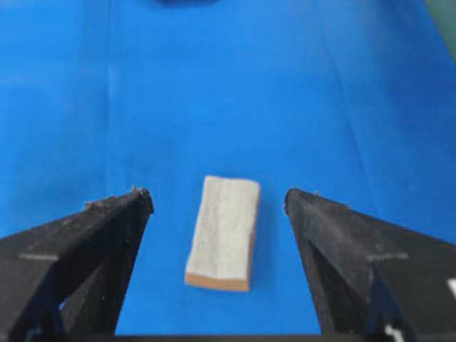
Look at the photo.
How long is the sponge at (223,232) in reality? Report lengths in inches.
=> 4.3 in.
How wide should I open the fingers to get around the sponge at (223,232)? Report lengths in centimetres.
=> About 5.5 cm.
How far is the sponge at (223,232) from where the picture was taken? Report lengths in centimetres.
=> It's 42.7 cm away.
